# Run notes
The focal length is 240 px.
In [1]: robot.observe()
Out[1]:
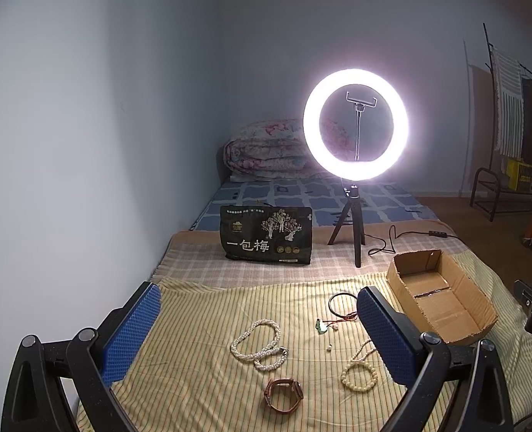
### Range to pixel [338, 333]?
around 15.3 inches

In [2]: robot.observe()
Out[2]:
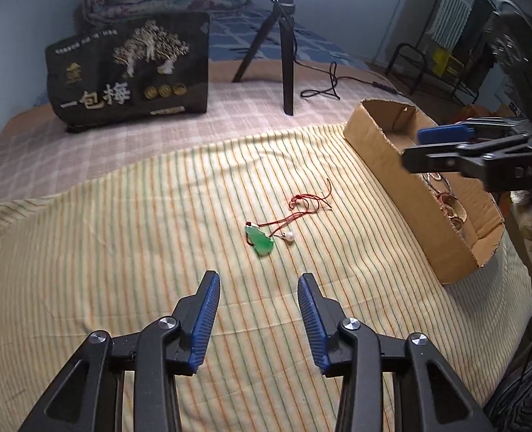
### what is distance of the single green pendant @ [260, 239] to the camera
around 8.5 inches

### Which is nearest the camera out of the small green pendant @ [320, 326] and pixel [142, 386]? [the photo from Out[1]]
pixel [142, 386]

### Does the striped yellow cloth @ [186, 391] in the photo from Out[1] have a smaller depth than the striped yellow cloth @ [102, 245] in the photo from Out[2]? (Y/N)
N

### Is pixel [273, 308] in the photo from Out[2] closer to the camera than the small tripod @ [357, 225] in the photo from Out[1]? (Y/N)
Y

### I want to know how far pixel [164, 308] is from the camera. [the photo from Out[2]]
around 6.6 inches

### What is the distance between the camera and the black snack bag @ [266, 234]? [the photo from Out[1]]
around 23.5 inches

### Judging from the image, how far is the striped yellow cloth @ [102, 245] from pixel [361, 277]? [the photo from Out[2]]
around 9.8 inches

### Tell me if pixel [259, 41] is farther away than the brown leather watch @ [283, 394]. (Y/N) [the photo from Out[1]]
Y

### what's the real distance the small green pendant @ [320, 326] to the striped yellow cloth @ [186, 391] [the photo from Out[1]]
around 10.6 inches

